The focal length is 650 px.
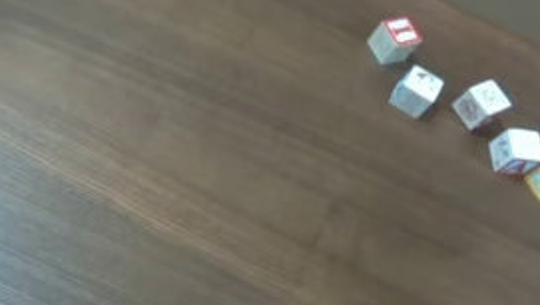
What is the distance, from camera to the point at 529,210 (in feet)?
2.099

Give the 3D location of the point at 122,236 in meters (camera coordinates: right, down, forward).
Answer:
(-0.115, 0.065, 0.494)

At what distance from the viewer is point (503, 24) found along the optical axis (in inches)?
29.52

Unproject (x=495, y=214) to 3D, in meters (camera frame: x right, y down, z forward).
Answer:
(0.194, 0.057, 0.625)

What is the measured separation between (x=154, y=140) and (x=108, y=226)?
90 millimetres

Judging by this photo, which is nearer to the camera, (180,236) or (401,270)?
(180,236)

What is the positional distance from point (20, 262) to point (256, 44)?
1.002 feet

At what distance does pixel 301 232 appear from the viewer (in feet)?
1.804

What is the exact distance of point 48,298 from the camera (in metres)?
0.450

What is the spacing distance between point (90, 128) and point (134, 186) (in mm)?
64

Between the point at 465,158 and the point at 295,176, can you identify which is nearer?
the point at 295,176

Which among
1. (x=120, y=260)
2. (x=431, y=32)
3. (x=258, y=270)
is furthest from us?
(x=431, y=32)

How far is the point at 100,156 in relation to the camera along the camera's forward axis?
1.711ft

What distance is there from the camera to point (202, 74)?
596 millimetres

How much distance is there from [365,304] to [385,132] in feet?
0.555

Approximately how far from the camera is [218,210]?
1.751 ft

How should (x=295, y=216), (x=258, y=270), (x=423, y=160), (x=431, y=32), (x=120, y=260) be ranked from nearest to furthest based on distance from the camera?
1. (x=120, y=260)
2. (x=258, y=270)
3. (x=295, y=216)
4. (x=423, y=160)
5. (x=431, y=32)

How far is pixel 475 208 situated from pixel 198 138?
0.255m

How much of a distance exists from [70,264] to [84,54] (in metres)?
0.198

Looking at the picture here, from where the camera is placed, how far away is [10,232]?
464mm

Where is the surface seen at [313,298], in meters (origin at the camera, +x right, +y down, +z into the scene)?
(0.033, 0.116, 0.524)

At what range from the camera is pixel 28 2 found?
0.574m

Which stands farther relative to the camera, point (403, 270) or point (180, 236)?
point (403, 270)
